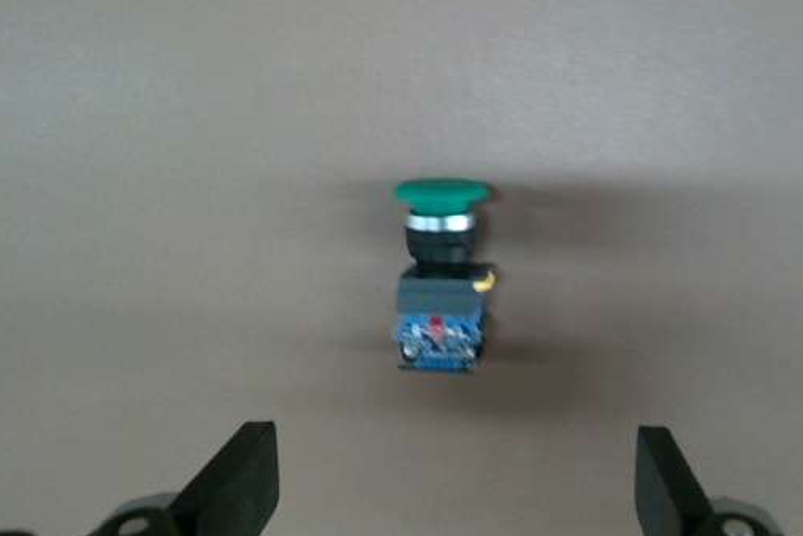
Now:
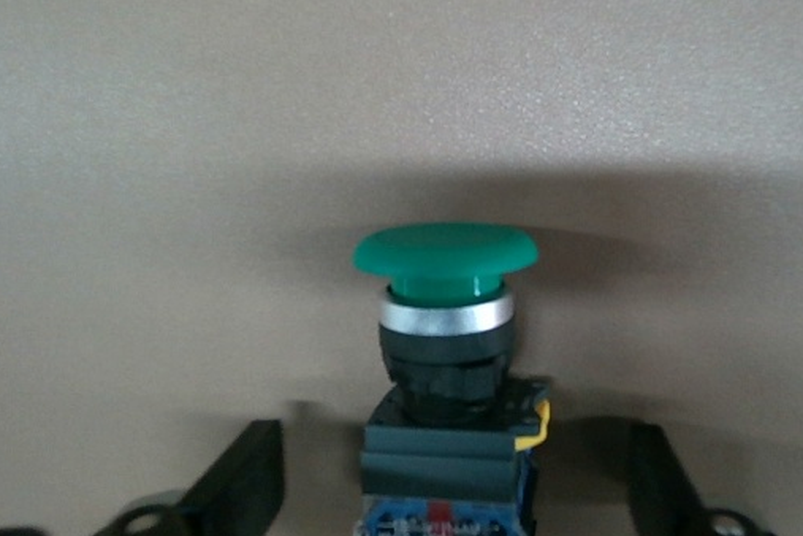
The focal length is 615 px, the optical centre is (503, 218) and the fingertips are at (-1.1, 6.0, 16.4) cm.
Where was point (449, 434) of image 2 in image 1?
[441, 280]
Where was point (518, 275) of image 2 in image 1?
[477, 206]
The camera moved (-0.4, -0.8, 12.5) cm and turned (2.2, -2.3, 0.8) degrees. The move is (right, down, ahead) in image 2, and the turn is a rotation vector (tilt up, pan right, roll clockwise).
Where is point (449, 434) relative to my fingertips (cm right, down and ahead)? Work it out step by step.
Match in image 1: (441, 280)
Lens distortion: small
With the camera's turn undone = (441, 280) rotated by (-2.2, 2.3, -0.8) degrees = (467, 304)
Shift in y = 304 - 434 = -130 px
Pixels from centre = 304 - 218 = 86 px
Depth = (focal length · move down - pixels from centre · move ahead) / shift = (615 · (-0.8) - 86 · 12.5) / (-130) = (-492 - 1075) / (-130) = -1567 / (-130) = 12.1 cm
Right of the camera = (x - centre x) · depth / focal length = (449 - 503) · 12.1 / 615 = -1.1 cm
Down from the camera = (y - centre y) · depth / focal length = (434 - 218) · 12.1 / 615 = 4.2 cm
From the fingertips = (right, down, depth) - fingertips = (-1.1, 4.2, 12.1) - (-1.1, 6.0, 16.4) = (0.0, -1.8, -4.3) cm
Between the fingers? no
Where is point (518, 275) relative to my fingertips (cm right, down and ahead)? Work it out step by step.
Match in image 1: (477, 206)
Lens distortion: small
With the camera's turn undone = (477, 206) rotated by (-2.2, 2.3, -0.8) degrees = (502, 230)
Shift in y = 230 - 275 = -45 px
Pixels from centre = 230 - 218 = 12 px
Depth = (focal length · move down - pixels from centre · move ahead) / shift = (615 · (-0.8) - 12 · 12.5) / (-45) = (-492 - 150) / (-45) = -642 / (-45) = 14.3 cm
Right of the camera = (x - centre x) · depth / focal length = (518 - 503) · 14.3 / 615 = 0.3 cm
Down from the camera = (y - centre y) · depth / focal length = (275 - 218) · 14.3 / 615 = 1.3 cm
From the fingertips = (right, down, depth) - fingertips = (0.3, 1.3, 14.3) - (-1.1, 6.0, 16.4) = (1.4, -4.7, -2.1) cm
Between the fingers? no
